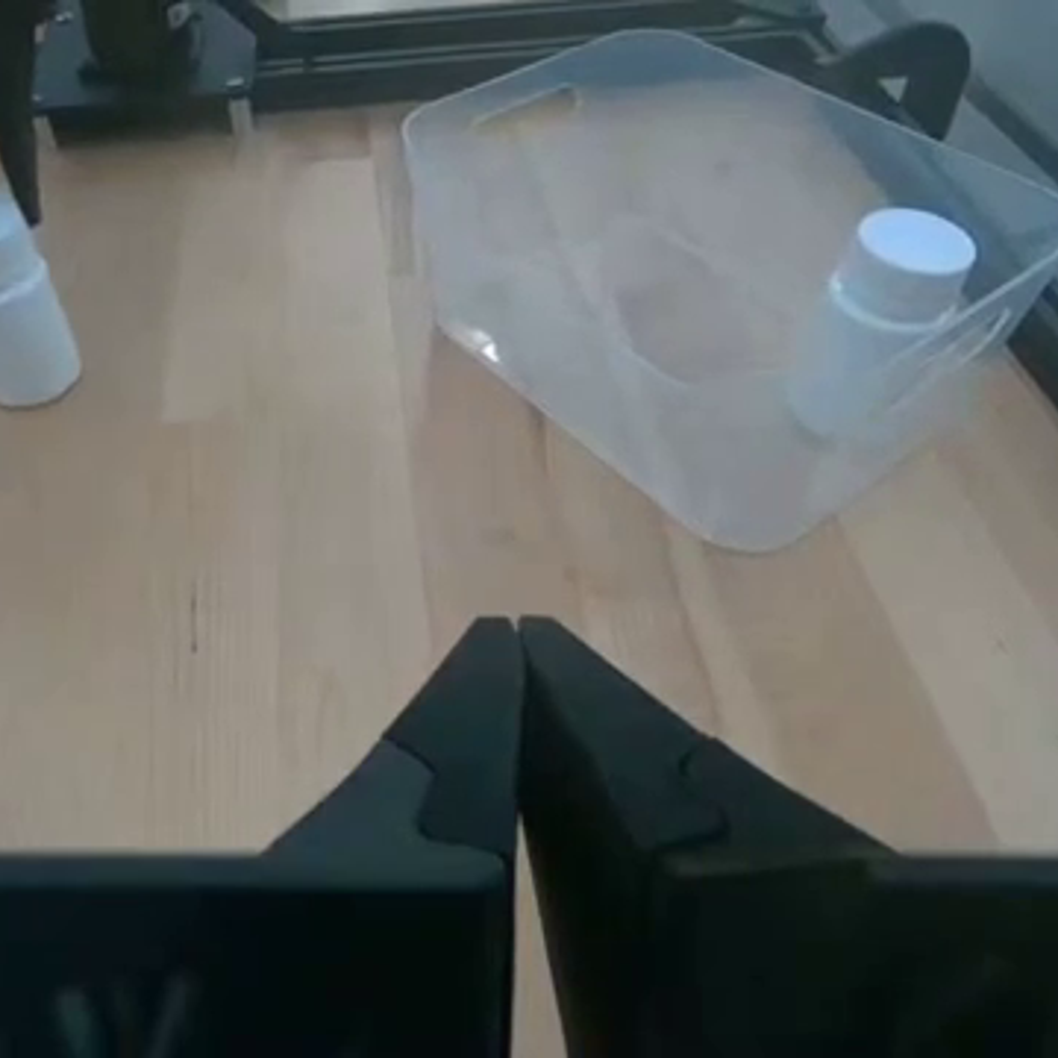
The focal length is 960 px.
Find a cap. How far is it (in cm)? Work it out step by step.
Location: (906, 265)
Endpoints: (852, 238), (960, 292)
Apparent size = sqrt((960 - 852)^2 + (292 - 238)^2) = 121 px
Real size: about 3.6 cm
Distance from the camera = focal length * real size / apparent size = 960 * 3.6 / 121 = 28.6 cm
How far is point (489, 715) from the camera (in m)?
0.08
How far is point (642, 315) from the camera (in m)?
0.40
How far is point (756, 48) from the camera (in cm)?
53.2
